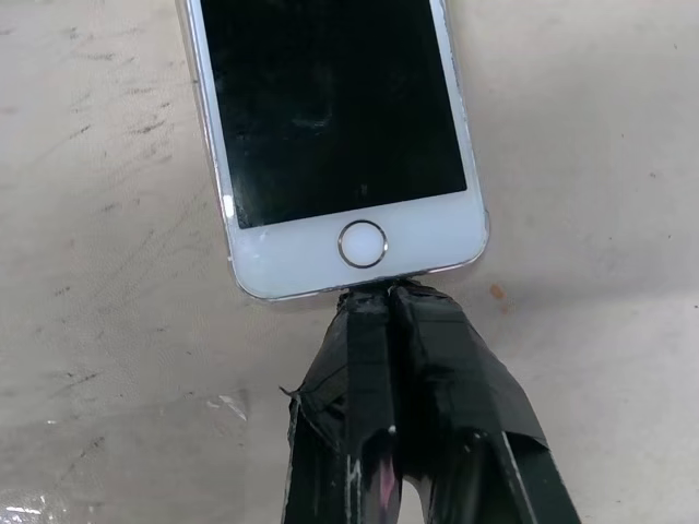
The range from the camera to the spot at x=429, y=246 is 10cm.
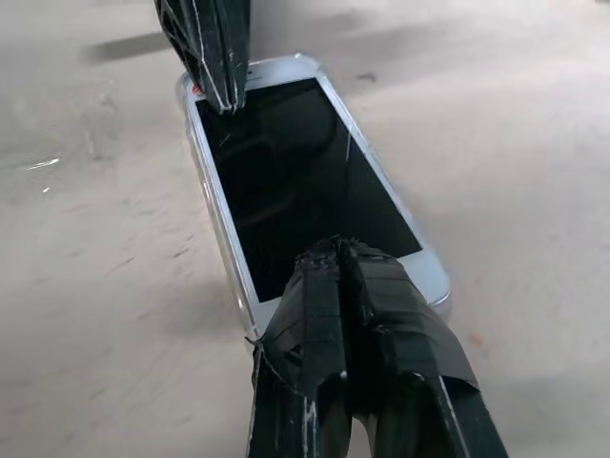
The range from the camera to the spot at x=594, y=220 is 14cm.
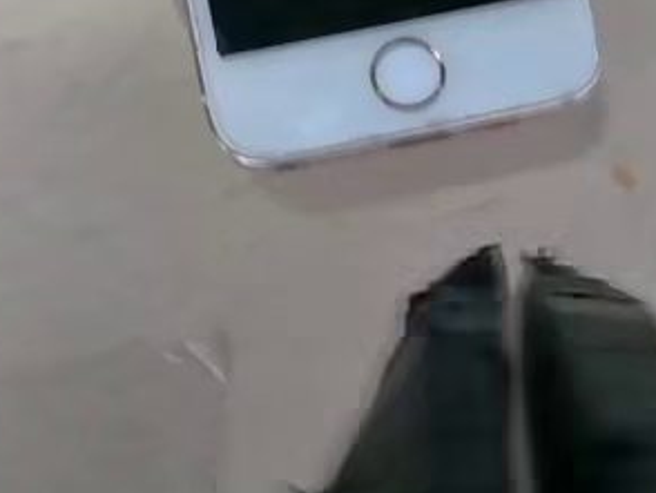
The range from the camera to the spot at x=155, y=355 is 13cm.
